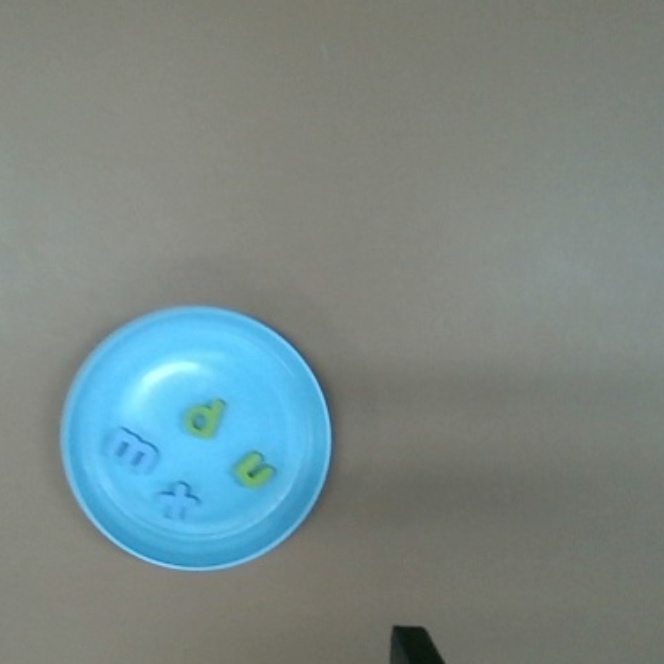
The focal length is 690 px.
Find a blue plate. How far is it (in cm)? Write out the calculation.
Position in the image: (198, 434)
Endpoints: (62, 438), (330, 438)
Size in pixels = 330 - 62 = 268 px
Physical size ~ 20.0 cm
Distance = focal length * physical size / size in pixels = 690 * 20.0 / 268 = 51.5 cm
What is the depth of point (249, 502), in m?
0.538
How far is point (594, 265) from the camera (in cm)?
52.9
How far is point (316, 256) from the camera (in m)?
0.521
